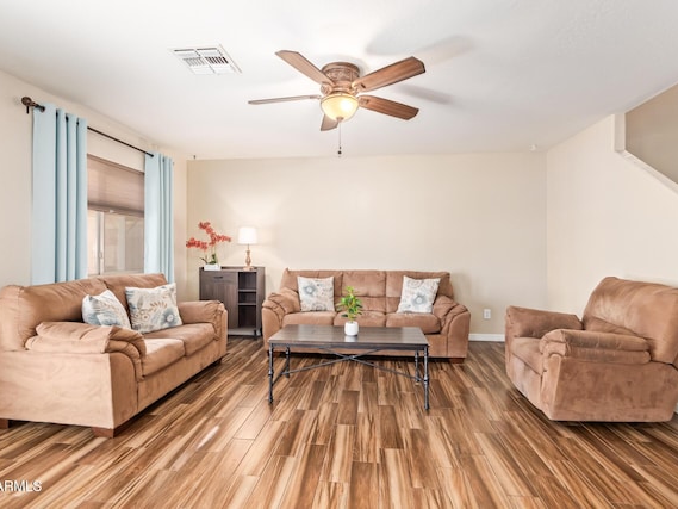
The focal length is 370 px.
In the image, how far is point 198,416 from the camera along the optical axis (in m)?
2.65

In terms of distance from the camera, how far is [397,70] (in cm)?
219

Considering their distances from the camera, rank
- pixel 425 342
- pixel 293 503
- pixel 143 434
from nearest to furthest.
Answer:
1. pixel 293 503
2. pixel 143 434
3. pixel 425 342

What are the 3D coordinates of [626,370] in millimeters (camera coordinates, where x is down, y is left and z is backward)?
(767, -1906, -2452)

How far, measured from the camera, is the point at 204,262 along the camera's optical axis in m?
5.36

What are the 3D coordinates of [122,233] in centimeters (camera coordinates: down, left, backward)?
(-24, 247, -419)

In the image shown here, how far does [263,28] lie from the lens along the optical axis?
7.12ft

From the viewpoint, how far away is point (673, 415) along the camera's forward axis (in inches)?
109

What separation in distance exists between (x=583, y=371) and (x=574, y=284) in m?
2.11

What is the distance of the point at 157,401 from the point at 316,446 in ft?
4.78

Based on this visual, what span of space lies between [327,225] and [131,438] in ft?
11.4

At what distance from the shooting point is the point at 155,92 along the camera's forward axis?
10.0ft

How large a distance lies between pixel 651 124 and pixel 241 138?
4.27 metres

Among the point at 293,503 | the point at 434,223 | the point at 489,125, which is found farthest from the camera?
the point at 434,223

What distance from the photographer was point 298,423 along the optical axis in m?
2.54

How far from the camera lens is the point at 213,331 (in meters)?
3.62

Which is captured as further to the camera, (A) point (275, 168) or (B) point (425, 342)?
(A) point (275, 168)

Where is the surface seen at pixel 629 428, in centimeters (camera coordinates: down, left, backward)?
(119, -199, -253)

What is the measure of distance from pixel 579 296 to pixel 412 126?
2.64 metres

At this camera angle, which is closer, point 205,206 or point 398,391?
point 398,391

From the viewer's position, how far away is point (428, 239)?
508 centimetres

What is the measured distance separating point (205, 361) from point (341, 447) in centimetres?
180

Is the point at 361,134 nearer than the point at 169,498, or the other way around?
the point at 169,498
